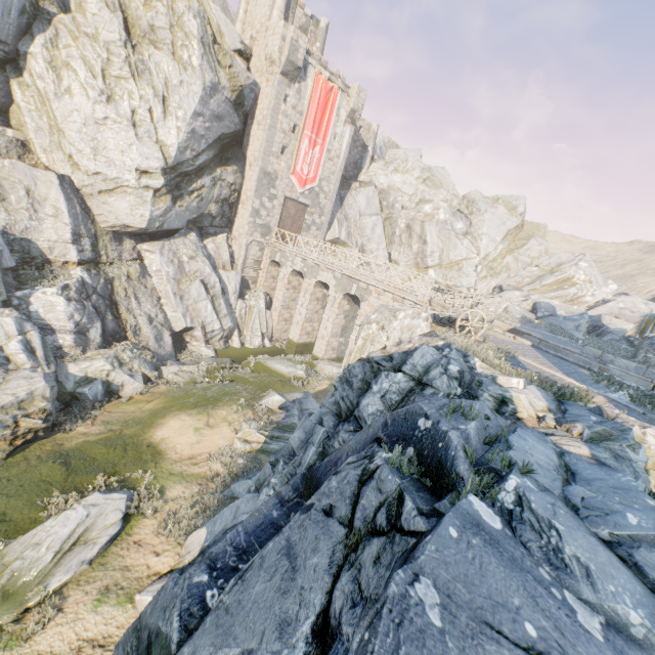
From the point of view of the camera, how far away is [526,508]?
311cm

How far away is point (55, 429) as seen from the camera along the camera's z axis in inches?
539

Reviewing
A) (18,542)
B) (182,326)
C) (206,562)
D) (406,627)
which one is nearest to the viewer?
(406,627)

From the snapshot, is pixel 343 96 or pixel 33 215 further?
pixel 343 96

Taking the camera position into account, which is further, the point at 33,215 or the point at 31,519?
the point at 33,215

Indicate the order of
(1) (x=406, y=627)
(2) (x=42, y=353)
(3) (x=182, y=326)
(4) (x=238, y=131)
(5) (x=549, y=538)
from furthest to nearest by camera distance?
1. (4) (x=238, y=131)
2. (3) (x=182, y=326)
3. (2) (x=42, y=353)
4. (5) (x=549, y=538)
5. (1) (x=406, y=627)

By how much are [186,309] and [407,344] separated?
1825 centimetres

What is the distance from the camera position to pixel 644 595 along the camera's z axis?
105 inches

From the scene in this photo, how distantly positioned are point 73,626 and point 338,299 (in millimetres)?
19668

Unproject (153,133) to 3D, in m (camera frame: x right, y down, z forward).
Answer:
(-10.48, -11.65, 19.67)

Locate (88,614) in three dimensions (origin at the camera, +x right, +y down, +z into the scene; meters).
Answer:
(-5.64, 6.78, 7.73)

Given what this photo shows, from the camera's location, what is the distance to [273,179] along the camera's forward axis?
88.1 ft

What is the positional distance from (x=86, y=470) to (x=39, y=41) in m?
22.0

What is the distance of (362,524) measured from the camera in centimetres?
362

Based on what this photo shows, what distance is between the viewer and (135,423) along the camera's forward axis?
1474cm

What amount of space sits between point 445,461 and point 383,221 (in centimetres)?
3588

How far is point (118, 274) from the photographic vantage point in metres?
20.0

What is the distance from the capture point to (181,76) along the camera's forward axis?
66.4 ft

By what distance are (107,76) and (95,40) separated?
1968mm

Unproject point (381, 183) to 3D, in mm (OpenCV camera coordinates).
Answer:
(6198, -16588, 37781)

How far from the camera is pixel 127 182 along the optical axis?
19750 mm

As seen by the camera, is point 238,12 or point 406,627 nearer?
point 406,627

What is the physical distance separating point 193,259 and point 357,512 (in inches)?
918
